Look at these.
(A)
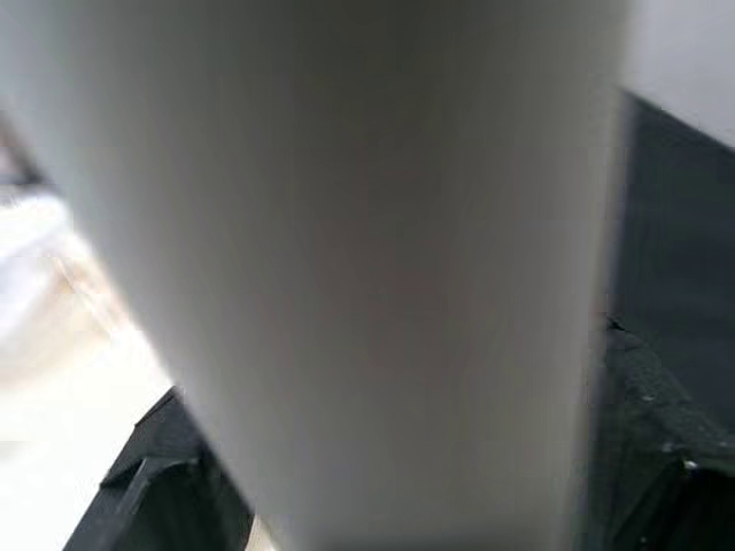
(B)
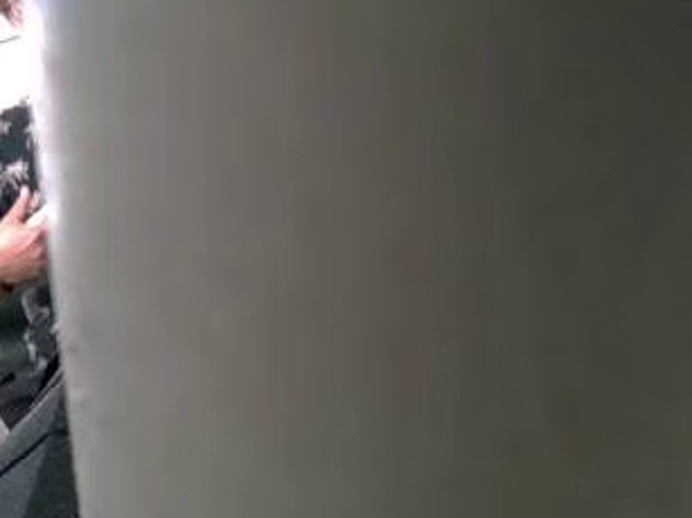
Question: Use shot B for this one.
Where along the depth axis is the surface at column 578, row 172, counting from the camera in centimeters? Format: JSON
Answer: {"result_cm": 5.1}

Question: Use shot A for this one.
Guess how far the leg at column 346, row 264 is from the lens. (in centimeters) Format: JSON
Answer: {"result_cm": 5.2}

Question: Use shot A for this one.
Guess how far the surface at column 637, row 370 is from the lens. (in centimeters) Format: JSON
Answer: {"result_cm": 6.5}

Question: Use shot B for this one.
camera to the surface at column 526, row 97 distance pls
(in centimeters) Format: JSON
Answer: {"result_cm": 5.0}

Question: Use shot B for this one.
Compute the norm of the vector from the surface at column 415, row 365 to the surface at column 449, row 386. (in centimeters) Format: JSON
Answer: {"result_cm": 0.2}

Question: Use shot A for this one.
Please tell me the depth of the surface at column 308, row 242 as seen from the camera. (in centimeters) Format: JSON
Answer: {"result_cm": 5.5}

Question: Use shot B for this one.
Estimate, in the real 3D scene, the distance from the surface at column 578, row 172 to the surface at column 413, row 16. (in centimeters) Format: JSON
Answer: {"result_cm": 1.2}

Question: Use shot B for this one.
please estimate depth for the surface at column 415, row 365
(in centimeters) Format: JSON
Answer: {"result_cm": 5.4}

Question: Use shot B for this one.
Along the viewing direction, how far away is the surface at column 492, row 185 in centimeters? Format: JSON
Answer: {"result_cm": 5.1}

